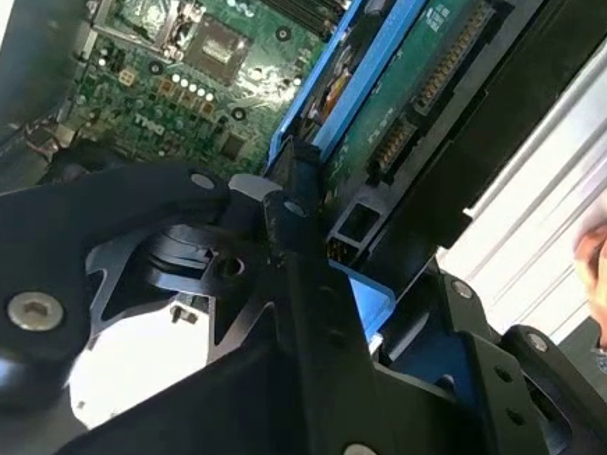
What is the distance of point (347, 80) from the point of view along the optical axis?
0.169 metres

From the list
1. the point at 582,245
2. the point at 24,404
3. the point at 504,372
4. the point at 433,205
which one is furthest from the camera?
the point at 582,245

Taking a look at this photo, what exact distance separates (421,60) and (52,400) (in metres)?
0.095

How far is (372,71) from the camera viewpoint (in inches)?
5.66

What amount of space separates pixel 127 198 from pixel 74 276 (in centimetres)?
2.4

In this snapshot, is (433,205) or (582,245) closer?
(433,205)

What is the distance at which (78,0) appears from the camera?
1.233 ft

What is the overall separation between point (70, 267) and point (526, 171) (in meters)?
0.485

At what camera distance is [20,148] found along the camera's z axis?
39.9 centimetres

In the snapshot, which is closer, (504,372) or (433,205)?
(504,372)

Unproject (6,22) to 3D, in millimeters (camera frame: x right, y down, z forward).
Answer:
(-157, -108, 291)

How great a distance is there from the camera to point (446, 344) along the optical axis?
0.111 meters

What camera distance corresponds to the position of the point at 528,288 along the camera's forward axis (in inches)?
22.18

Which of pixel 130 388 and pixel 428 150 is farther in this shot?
pixel 130 388

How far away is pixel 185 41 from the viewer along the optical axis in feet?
1.408

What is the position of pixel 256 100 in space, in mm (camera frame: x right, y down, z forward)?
(-38, -104, 453)

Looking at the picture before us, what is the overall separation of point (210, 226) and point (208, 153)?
14.79 inches

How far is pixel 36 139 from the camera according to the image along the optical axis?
0.414 metres

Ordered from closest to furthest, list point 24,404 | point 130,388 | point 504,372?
point 24,404, point 504,372, point 130,388

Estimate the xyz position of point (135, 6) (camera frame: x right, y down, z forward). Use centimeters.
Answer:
(-12.7, -16.7, 41.6)

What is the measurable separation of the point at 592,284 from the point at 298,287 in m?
0.518

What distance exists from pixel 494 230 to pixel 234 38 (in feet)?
0.986

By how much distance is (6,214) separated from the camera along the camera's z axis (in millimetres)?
82
